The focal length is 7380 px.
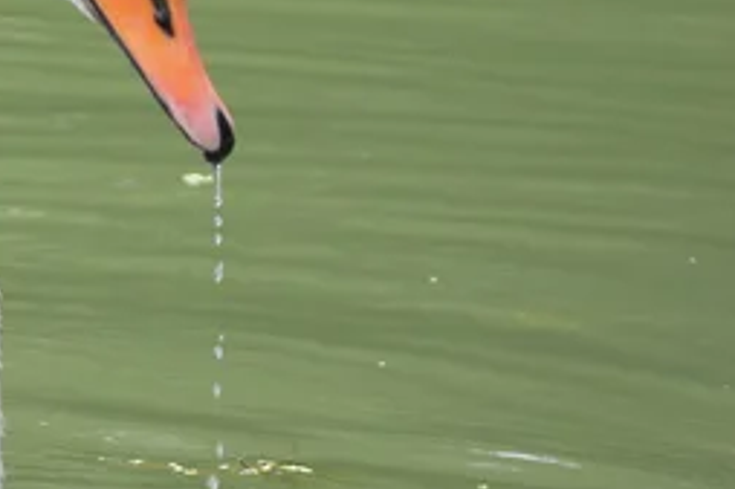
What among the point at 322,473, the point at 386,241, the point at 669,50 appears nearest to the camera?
the point at 322,473

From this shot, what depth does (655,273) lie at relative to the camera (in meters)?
16.5

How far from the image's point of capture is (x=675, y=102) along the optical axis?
19129 mm

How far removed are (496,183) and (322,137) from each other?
2.56ft

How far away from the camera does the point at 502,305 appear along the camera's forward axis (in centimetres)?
1605

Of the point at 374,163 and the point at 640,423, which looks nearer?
the point at 640,423

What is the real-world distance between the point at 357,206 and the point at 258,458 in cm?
307

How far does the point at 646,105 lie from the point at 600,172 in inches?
45.3

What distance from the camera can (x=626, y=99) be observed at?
62.9 feet

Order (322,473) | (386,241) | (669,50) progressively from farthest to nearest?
1. (669,50)
2. (386,241)
3. (322,473)

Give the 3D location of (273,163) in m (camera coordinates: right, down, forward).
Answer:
(-0.23, -0.20, 17.98)

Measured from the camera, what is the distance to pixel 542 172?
17.9 metres

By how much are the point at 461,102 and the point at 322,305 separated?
9.54 feet

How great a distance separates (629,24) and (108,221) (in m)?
3.88

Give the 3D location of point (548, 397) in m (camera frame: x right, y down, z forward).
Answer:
(0.37, 0.31, 14.97)

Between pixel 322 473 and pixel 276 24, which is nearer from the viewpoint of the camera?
pixel 322 473

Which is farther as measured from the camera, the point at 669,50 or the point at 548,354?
the point at 669,50

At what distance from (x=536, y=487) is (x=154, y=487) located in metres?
0.73

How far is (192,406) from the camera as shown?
1478 cm

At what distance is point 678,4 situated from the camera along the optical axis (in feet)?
68.7

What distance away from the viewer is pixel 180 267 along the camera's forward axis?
16403 millimetres

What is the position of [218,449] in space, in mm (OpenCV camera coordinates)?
(-288, 397, 14286)

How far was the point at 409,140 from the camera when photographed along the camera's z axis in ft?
60.0
